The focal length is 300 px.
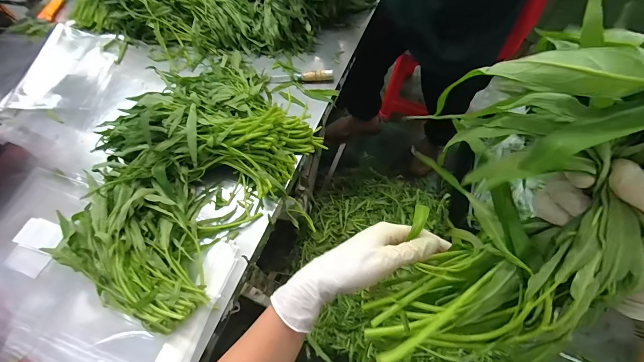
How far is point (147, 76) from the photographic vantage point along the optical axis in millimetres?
873

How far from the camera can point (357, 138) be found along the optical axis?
1.495 meters

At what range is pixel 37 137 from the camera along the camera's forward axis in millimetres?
819

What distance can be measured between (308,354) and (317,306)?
0.804 meters

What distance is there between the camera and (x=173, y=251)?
1.898 feet

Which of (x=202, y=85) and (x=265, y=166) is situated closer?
(x=265, y=166)

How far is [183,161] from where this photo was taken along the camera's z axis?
2.138 ft

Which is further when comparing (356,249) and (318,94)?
(318,94)

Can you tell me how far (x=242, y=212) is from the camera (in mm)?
647

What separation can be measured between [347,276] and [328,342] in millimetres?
801

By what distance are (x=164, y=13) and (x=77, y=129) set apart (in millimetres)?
403

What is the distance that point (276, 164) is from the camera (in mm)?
644

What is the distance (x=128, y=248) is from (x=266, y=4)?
70.4cm

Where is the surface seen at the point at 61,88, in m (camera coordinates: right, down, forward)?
(-0.693, -0.245, 0.806)

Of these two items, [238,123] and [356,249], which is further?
[238,123]

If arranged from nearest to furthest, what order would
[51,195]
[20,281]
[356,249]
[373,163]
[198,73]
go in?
[356,249] < [20,281] < [51,195] < [198,73] < [373,163]

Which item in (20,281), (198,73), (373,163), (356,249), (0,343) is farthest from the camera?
(373,163)

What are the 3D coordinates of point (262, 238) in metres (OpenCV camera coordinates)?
(-0.121, 0.118, 0.620)

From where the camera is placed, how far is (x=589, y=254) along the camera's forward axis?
0.180 m

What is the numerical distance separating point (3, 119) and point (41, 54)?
0.208 meters

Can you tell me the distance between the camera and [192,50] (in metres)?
0.873

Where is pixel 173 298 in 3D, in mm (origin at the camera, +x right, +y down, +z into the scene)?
(-253, 200, 514)

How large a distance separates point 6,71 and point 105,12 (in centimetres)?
36.6
